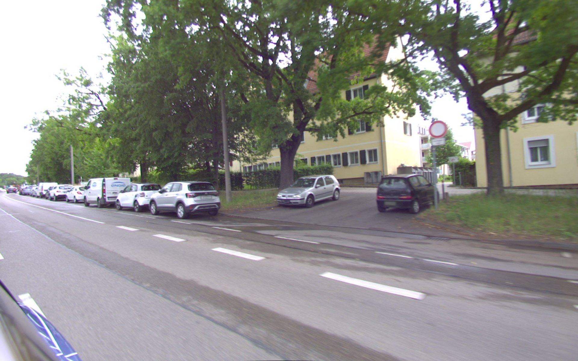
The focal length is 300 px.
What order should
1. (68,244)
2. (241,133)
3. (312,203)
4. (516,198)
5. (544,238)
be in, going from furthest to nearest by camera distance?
(241,133) > (312,203) > (516,198) > (68,244) > (544,238)

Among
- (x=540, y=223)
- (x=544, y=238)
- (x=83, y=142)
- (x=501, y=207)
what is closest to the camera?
(x=544, y=238)

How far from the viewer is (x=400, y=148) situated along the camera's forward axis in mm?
29023

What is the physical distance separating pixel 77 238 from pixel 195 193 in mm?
4449

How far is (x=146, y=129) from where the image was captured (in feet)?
61.3

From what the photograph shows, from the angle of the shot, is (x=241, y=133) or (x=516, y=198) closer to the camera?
(x=516, y=198)

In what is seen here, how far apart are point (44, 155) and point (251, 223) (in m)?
57.4

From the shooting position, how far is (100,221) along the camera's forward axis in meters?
13.1

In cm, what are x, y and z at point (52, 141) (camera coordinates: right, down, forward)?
(-3888, -620, 5033)

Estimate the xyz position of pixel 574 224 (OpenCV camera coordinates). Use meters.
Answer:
(6.79, 1.03, 7.02)

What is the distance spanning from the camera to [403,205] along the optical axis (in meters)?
10.9

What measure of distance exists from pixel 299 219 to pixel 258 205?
391 centimetres

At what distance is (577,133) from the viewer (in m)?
17.4

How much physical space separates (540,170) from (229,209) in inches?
747

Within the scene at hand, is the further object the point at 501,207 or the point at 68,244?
the point at 501,207

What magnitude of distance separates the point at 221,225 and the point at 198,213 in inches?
73.6

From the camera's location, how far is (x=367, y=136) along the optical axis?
27.4 meters

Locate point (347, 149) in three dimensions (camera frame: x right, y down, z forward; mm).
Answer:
(6017, -2798, 28752)

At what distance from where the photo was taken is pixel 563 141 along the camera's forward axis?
1785 centimetres

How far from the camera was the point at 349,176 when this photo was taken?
2867cm

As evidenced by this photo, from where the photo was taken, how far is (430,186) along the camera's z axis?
12125 mm

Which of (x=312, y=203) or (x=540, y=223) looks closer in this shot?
(x=540, y=223)

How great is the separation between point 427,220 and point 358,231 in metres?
2.25
